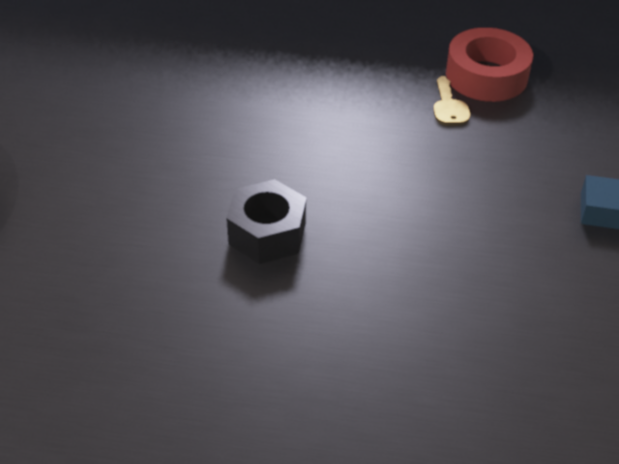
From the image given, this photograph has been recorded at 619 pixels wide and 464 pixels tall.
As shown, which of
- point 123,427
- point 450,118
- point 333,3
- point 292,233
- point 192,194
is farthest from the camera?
point 333,3

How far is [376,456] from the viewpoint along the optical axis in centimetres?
43.5

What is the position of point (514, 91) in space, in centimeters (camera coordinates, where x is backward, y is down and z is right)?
(-61.1, -8.8, 12.8)

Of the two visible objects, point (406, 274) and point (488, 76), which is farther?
point (488, 76)

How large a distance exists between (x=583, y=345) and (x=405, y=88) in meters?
0.216

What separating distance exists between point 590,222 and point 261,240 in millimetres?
182

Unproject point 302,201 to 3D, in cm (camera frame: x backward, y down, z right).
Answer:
(-51.8, -1.6, -0.4)

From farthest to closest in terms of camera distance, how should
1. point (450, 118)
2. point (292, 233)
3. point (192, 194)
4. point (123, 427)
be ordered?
point (450, 118)
point (192, 194)
point (292, 233)
point (123, 427)

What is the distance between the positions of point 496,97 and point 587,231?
11.8cm

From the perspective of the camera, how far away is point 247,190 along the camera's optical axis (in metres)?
0.524

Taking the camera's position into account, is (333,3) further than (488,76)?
Yes

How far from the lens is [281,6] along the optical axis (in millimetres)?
683

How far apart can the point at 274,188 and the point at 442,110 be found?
136 mm

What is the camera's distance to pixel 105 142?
0.581 meters

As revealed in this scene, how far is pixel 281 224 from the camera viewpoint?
50.6cm

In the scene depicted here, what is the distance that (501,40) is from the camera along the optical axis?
62.6cm

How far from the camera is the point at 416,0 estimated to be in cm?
69.0

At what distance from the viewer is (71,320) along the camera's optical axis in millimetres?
487

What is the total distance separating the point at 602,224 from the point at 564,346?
90 millimetres

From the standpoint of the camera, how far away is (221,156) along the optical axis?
57.3 centimetres

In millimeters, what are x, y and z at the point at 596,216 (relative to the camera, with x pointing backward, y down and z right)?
(-532, -9, 156)

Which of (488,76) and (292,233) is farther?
(488,76)

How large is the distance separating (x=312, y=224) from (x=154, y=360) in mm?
120
